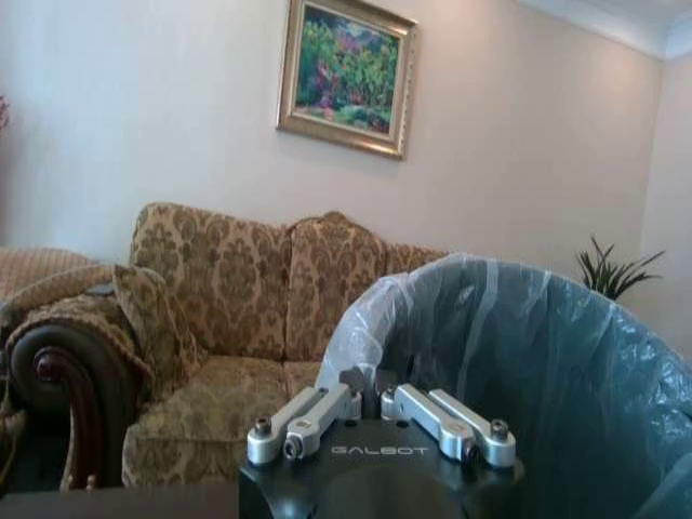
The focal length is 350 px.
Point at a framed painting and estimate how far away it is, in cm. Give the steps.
Position in the image: (347, 76)
Edges: (282, 70), (411, 83)
Span in pixels = √((411 - 282)² + (83 - 70)²) = 130 px
Actual span ≈ 79.5 cm
Depth = focal length × actual span / span in pixels = 350 × 79.5 / 130 = 214.0 cm
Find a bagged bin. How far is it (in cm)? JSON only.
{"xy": [536, 351], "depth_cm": 29.7}
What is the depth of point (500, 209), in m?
2.462
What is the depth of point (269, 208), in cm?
203.6
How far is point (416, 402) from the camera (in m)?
0.176
